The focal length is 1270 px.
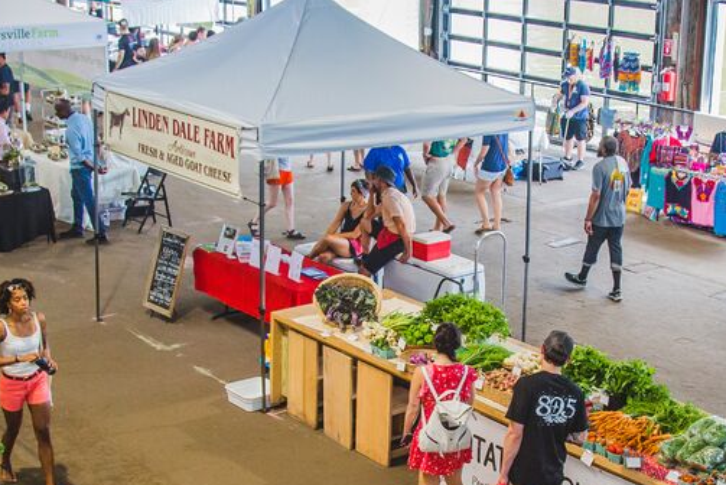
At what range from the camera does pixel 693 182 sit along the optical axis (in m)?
15.8

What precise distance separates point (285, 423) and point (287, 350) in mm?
562

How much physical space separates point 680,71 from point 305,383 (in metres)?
11.2

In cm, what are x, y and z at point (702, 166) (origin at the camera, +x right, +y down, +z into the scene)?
(431, -96, 1599)

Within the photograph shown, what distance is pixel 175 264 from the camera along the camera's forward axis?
1180cm

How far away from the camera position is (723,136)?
16.4m

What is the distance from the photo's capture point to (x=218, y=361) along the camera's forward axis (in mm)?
10813

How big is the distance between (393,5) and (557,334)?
108 ft

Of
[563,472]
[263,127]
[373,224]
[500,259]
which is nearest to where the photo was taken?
[563,472]

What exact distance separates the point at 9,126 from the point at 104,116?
731cm

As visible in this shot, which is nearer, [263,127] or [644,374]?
[644,374]

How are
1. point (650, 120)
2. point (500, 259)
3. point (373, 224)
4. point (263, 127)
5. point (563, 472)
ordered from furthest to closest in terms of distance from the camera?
point (650, 120) → point (500, 259) → point (373, 224) → point (263, 127) → point (563, 472)

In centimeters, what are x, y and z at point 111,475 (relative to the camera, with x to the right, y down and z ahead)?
(-171, 159, 863)

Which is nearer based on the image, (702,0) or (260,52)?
(260,52)

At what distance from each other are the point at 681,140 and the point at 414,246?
6.55 metres

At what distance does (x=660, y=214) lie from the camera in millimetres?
16328

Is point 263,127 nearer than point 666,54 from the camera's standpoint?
Yes

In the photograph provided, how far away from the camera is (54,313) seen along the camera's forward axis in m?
12.0

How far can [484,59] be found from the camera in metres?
22.7

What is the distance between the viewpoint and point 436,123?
9.77 metres

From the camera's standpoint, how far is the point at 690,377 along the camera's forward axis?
1058cm

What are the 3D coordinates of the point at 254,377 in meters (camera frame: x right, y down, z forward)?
(-0.89, 1.11, 10.43)

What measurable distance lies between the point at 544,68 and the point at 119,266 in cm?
1072
